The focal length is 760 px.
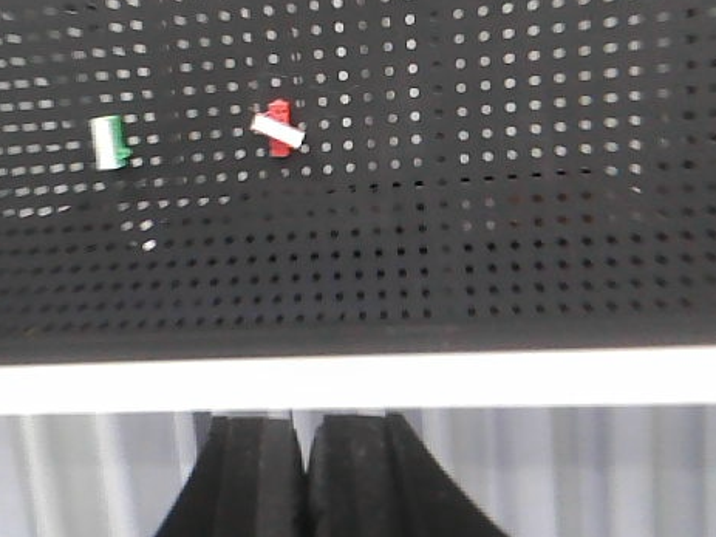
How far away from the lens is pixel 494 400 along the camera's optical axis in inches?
21.57

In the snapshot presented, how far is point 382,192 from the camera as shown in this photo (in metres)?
0.548

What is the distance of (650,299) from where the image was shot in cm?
55.3

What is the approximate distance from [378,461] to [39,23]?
1.756 feet

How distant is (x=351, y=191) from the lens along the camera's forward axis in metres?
0.549

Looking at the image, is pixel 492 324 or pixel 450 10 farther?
pixel 492 324

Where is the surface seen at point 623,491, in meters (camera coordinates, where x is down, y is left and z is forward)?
(0.368, -0.436, 1.316)

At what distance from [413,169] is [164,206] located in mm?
186

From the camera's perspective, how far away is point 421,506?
0.302ft

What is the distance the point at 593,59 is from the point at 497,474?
984 millimetres

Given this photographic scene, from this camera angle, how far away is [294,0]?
51.9cm

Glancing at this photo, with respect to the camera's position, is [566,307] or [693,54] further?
[566,307]

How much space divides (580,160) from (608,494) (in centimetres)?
95.7

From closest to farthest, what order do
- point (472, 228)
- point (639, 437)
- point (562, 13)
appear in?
point (562, 13) < point (472, 228) < point (639, 437)

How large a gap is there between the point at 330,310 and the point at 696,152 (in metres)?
0.269

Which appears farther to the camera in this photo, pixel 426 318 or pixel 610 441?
pixel 610 441

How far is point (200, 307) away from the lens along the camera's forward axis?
1.917 feet

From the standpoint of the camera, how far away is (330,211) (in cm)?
55.5

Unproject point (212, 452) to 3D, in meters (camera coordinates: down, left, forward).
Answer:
(0.025, 0.020, 0.104)

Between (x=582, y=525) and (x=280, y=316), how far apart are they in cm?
100.3

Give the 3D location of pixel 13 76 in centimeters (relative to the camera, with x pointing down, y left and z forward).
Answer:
(-14.1, 25.3, 55.3)

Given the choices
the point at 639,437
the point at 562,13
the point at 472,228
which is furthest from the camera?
the point at 639,437

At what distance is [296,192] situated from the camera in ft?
1.814
